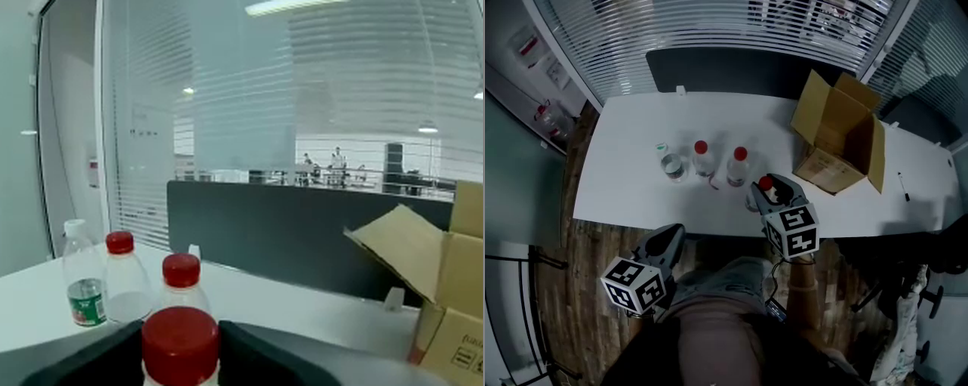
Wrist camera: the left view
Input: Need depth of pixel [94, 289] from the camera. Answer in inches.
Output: 9.9 in.
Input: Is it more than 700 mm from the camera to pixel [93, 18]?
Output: Yes.
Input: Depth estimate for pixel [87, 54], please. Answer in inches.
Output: 66.8 in.
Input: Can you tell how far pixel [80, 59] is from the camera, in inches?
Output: 64.1 in.
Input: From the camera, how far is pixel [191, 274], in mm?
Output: 163 mm.
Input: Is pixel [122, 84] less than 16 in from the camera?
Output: No.
